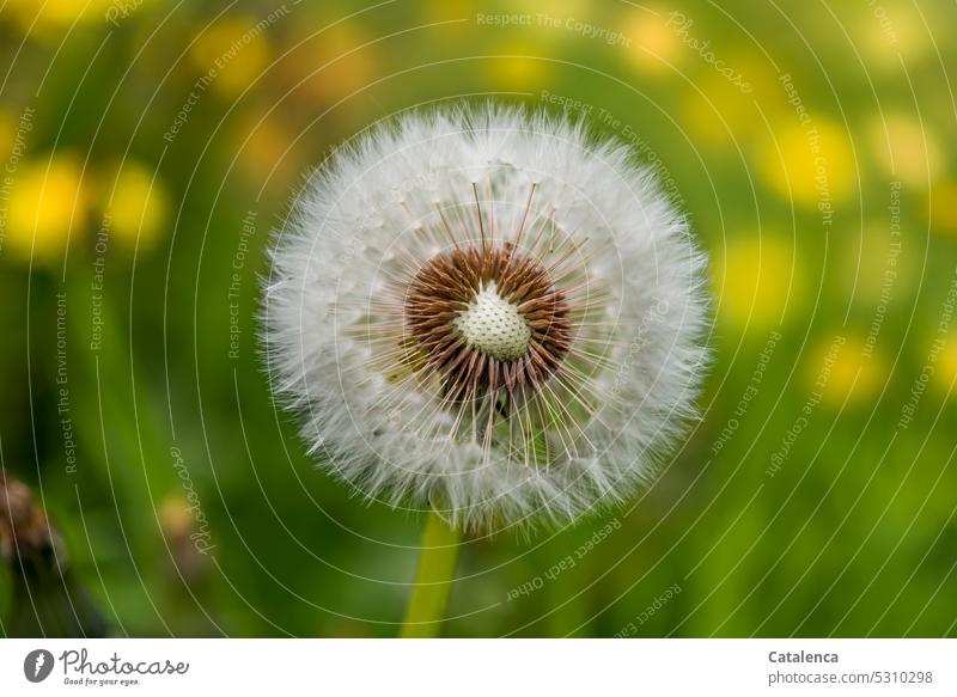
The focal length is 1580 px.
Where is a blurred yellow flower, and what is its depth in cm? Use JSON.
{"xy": [757, 282], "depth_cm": 51.1}
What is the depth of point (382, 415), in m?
0.427
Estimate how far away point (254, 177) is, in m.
0.491
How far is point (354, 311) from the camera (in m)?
0.433
